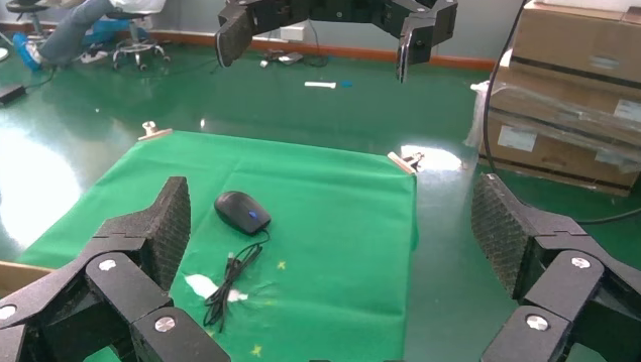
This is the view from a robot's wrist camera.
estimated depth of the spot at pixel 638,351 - 0.10 metres
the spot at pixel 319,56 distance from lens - 3.13 metres
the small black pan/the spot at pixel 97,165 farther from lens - no small black pan in view
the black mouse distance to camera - 0.71 metres
